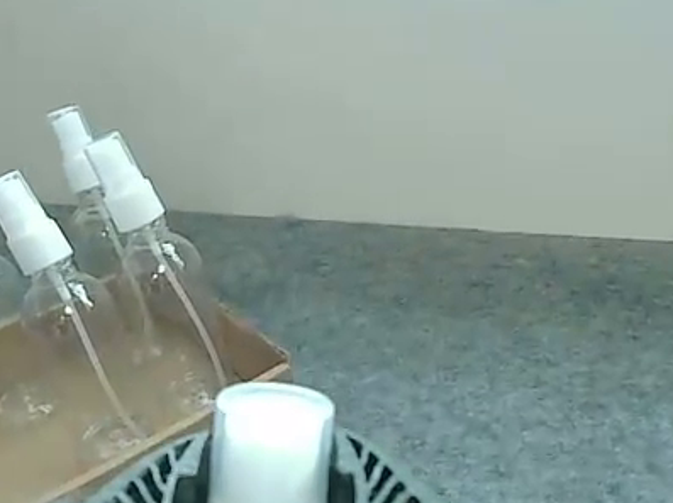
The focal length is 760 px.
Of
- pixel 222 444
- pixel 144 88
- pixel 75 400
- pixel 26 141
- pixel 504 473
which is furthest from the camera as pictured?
pixel 26 141

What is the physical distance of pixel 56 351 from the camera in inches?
13.14

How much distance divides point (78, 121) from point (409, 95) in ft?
0.680

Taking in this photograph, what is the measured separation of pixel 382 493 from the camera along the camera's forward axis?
0.101 m

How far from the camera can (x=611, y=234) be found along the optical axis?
0.483m

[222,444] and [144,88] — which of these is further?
[144,88]

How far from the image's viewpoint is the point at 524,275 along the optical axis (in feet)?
1.506

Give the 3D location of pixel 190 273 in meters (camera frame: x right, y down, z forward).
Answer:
(-0.068, 0.010, 0.356)

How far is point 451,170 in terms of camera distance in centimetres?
50.2

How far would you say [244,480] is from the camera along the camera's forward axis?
0.340ft

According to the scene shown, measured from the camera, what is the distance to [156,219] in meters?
0.339

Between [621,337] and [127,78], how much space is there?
0.381 m

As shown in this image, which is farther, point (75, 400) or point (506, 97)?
point (506, 97)

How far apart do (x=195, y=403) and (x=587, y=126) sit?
274 mm

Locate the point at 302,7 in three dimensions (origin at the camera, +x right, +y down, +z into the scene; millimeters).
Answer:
(-21, -151, 486)

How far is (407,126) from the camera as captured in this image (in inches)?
19.64

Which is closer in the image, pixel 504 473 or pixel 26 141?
pixel 504 473

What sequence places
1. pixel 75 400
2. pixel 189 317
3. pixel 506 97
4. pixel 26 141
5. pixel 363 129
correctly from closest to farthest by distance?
pixel 189 317 < pixel 75 400 < pixel 506 97 < pixel 363 129 < pixel 26 141

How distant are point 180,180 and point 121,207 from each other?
0.850ft

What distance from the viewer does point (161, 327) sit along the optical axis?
37.1 centimetres

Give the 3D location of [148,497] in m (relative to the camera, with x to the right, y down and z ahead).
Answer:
(-0.025, 0.033, 0.099)

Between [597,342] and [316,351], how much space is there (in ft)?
0.485

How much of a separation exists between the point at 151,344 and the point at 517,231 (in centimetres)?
24.5
